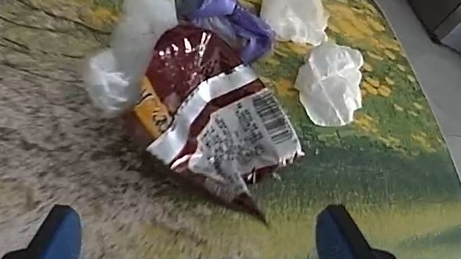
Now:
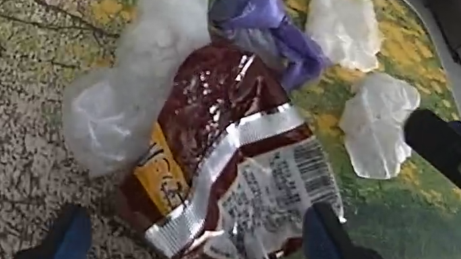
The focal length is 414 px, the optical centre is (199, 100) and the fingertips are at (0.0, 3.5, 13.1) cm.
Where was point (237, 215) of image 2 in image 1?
[213, 149]
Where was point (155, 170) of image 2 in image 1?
[147, 107]
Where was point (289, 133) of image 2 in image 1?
[246, 86]
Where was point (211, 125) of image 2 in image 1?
[186, 82]
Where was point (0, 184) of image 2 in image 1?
[38, 139]
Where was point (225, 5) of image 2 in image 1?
[189, 2]
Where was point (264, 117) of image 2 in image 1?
[225, 76]
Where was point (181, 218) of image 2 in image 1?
[168, 139]
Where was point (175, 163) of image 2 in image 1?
[161, 102]
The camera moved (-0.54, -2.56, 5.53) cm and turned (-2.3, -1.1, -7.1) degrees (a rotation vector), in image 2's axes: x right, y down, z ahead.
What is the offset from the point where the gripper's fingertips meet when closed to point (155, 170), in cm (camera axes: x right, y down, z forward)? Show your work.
Same point in image 1: (147, 107)
Lens distortion: small
With the camera's turn undone = (147, 107) rotated by (2.3, 1.1, 7.1) degrees = (156, 84)
Disparity in y = 84 - 170 = -86 px
Pixels from centre = 84 - 100 = -16 px
Depth = (focal length · move down - pixels from centre · move ahead) / disparity = (414 · (-2.56) - (-16) · 5.53) / (-86) = (-1059.84 - (-88.48)) / (-86) = -971.36 / (-86) = 11.3 cm
Right of the camera = (x - centre x) · depth / focal length = (155 - 199) · 11.3 / 414 = -1.2 cm
Down from the camera = (y - centre y) · depth / focal length = (170 - 100) · 11.3 / 414 = 1.9 cm
Offset = (right, down, depth) - fingertips = (-1.2, 1.9, 11.3) - (0.0, 3.5, 13.1) = (-1.2, -1.6, -1.8) cm
If I closed now, would that point be between the fingertips? no
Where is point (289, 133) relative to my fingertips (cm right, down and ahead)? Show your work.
Same point in image 1: (246, 86)
Lens distortion: small
With the camera's turn undone = (246, 86) rotated by (2.3, 1.1, 7.1) degrees = (257, 76)
Disparity in y = 76 - 133 = -57 px
Pixels from centre = 76 - 100 = -24 px
Depth = (focal length · move down - pixels from centre · move ahead) / disparity = (414 · (-2.56) - (-24) · 5.53) / (-57) = (-1059.84 - (-132.72)) / (-57) = -927.12 / (-57) = 16.3 cm
Right of the camera = (x - centre x) · depth / focal length = (289 - 199) · 16.3 / 414 = 3.5 cm
Down from the camera = (y - centre y) · depth / focal length = (133 - 100) · 16.3 / 414 = 1.3 cm
Offset = (right, down, depth) - fingertips = (3.5, 1.3, 16.3) - (0.0, 3.5, 13.1) = (3.5, -2.2, 3.2) cm
If I closed now, would that point be between the fingertips? no
